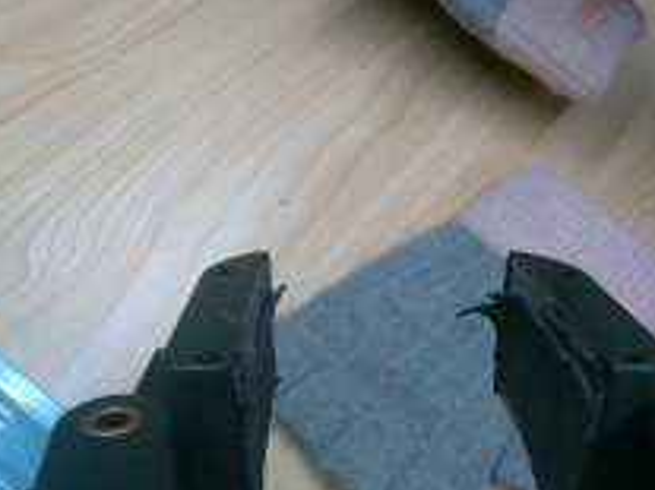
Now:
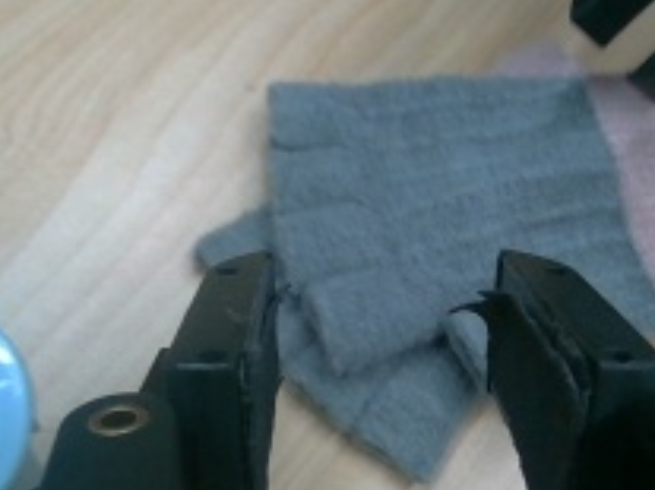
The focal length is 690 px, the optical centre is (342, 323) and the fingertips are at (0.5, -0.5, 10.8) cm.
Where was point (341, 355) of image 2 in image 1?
[364, 447]
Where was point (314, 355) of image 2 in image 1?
[341, 447]
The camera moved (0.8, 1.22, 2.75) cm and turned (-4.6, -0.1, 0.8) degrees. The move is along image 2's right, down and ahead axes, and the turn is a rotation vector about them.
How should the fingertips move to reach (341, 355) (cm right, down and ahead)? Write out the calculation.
Match in image 1: (364, 447)
Lens distortion: small
With the camera's turn undone = (364, 447) rotated by (4.6, 0.1, -0.8) degrees = (366, 390)
Disparity in y = 390 - 355 = 35 px
Pixels from centre = 390 - 323 = 67 px
Depth = (focal length × move down - pixels from centre × move ahead) / disparity = (690 × 1.22 - 67 × 2.75) / 35 = (841.8 - 184.25) / 35 = 657.55 / 35 = 18.8 cm
Right of the camera = (x - centre x) × depth / focal length = (341 - 342) × 18.8 / 690 = 0.0 cm
Down from the camera = (y - centre y) × depth / focal length = (355 - 323) × 18.8 / 690 = 0.9 cm
From the fingertips = (right, down, depth) - fingertips = (0.0, 0.9, 18.8) - (0.5, -0.5, 10.8) = (-0.5, 1.4, 8.0) cm
Would closing now pinch that exact spot? no
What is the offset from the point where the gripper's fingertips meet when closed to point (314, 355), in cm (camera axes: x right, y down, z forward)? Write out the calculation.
Match in image 1: (341, 447)
Lens distortion: small
With the camera's turn undone = (341, 447) rotated by (4.6, 0.1, -0.8) degrees = (344, 391)
Disparity in y = 391 - 355 = 36 px
Pixels from centre = 391 - 323 = 68 px
Depth = (focal length × move down - pixels from centre × move ahead) / disparity = (690 × 1.22 - 68 × 2.75) / 36 = (841.8 - 187) / 36 = 654.8 / 36 = 18.2 cm
Right of the camera = (x - centre x) × depth / focal length = (314 - 342) × 18.2 / 690 = -0.7 cm
Down from the camera = (y - centre y) × depth / focal length = (355 - 323) × 18.2 / 690 = 0.8 cm
From the fingertips = (right, down, depth) - fingertips = (-0.7, 0.8, 18.2) - (0.5, -0.5, 10.8) = (-1.2, 1.3, 7.4) cm
Would closing now pinch that exact spot? no
